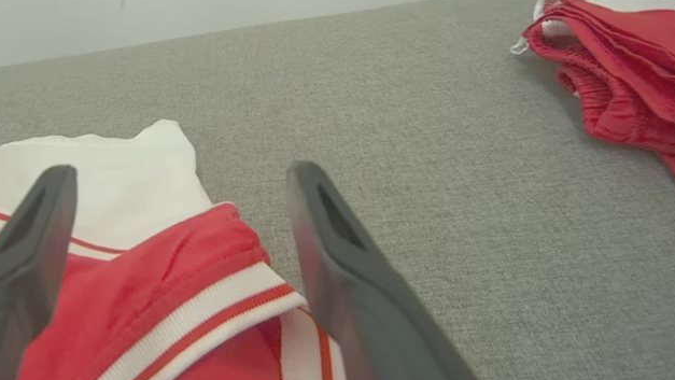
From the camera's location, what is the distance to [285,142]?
291mm

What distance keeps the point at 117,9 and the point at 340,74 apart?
37.0cm

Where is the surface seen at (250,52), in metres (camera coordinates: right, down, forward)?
(-0.065, -0.107, 0.398)

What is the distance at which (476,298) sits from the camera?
0.719ft

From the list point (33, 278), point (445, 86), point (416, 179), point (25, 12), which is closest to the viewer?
point (33, 278)

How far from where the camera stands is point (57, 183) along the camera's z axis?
0.091m

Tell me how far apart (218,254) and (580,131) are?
0.699 feet

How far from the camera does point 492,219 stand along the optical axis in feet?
0.821

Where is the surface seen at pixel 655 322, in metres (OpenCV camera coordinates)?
(0.108, 0.046, 0.215)

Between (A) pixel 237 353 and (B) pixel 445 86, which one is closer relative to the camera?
(A) pixel 237 353

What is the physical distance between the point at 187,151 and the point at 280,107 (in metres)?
0.076

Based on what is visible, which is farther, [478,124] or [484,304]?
[478,124]

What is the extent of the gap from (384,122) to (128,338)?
19.7 cm

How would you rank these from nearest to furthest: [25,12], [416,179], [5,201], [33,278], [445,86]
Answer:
[33,278] < [5,201] < [416,179] < [445,86] < [25,12]

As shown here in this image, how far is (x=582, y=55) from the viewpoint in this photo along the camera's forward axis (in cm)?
30.4

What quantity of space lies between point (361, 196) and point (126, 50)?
0.927 feet

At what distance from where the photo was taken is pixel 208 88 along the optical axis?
34.7 cm

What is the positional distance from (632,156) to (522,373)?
0.447 feet

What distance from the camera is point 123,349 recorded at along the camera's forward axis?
0.148 m

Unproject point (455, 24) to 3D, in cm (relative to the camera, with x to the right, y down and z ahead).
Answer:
(8.7, -12.5, 42.2)

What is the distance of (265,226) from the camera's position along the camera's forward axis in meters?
0.241

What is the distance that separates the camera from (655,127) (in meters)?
0.271

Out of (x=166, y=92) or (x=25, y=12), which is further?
(x=25, y=12)
